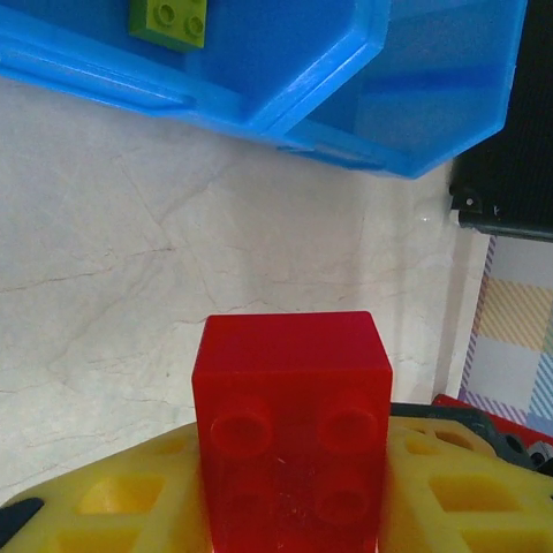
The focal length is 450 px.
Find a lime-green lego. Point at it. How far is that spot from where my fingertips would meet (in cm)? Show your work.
Where the fingertips would meet: pixel (293, 449), depth ≈ 9.3 cm
Lime-green lego: pixel (172, 23), depth ≈ 21.0 cm
Forward = object depth - fingertip depth = 21.0 - 9.3 = 11.7 cm
Right of the fingertips ≈ -5.6 cm
Down from the fingertips ≈ -15.4 cm
Distance = √(forward² + right² + down²) = √(11.7² + (-5.6)² + (-15.4)²) = 20.1 cm
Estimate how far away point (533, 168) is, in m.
0.42
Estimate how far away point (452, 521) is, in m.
0.06
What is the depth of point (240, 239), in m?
0.30
